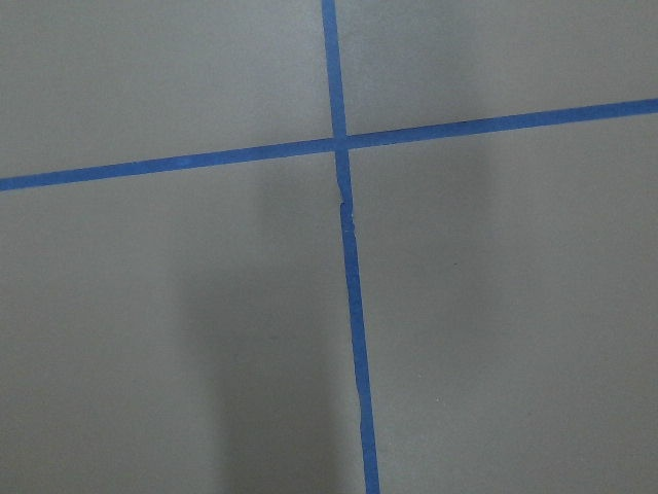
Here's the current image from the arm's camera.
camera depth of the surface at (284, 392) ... 353 mm.
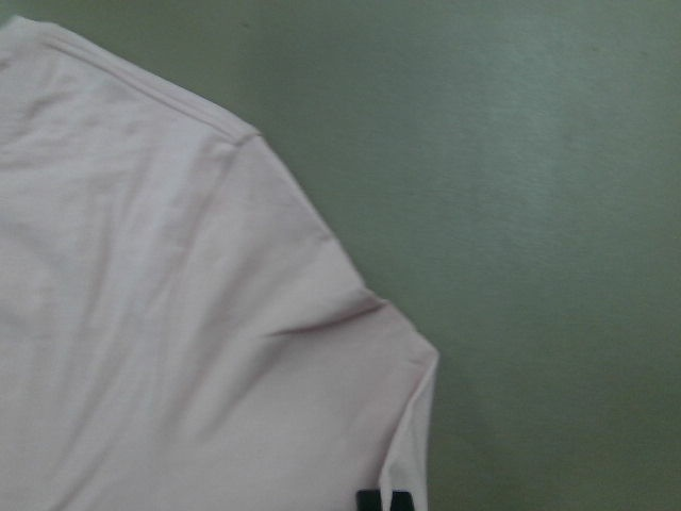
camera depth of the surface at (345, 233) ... 220 mm.
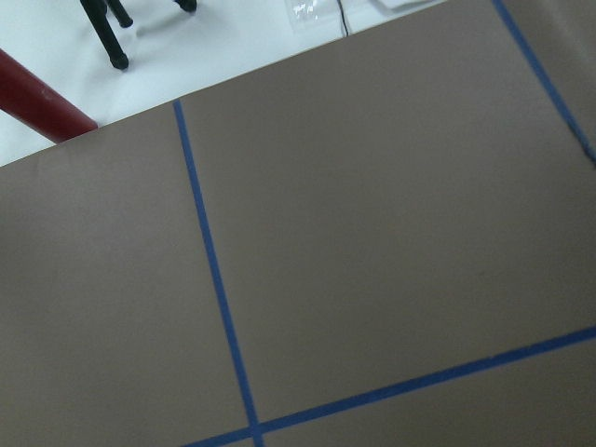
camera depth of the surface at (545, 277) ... 409 mm.
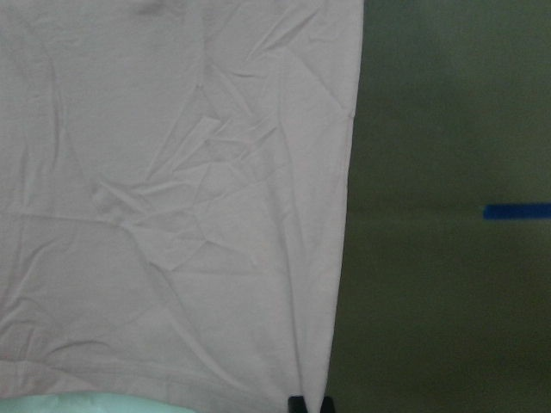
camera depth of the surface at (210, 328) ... 240 mm.
